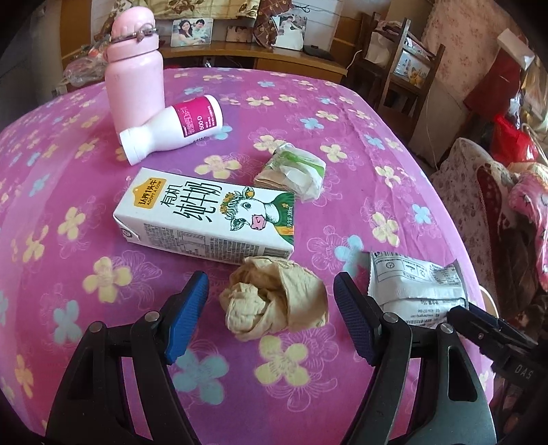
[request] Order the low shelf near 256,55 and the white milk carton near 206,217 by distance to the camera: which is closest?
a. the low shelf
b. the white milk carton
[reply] b. the white milk carton
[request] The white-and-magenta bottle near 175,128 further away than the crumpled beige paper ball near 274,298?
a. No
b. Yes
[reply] b. Yes
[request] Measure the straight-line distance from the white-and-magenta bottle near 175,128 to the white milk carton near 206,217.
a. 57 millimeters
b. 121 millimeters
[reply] b. 121 millimeters
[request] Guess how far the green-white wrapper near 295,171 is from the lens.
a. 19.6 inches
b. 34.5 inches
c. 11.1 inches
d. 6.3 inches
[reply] d. 6.3 inches
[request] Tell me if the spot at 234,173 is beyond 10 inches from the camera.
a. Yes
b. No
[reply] b. No
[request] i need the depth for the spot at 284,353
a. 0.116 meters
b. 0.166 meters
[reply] a. 0.116 meters
